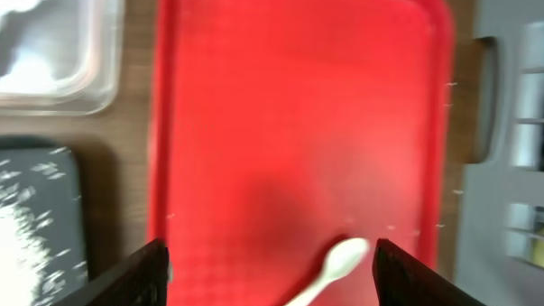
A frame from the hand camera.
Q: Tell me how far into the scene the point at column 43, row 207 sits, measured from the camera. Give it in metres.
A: Approximately 0.222m.
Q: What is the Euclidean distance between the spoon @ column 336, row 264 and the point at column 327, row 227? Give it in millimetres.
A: Estimated: 36mm.
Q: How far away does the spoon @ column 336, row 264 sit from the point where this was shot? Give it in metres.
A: Depth: 0.292m.
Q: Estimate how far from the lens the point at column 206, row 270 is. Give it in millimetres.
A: I'd say 263mm.
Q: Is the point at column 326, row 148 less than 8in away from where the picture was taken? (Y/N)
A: N
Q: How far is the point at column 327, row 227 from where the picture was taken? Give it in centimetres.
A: I'd estimate 29.7cm.
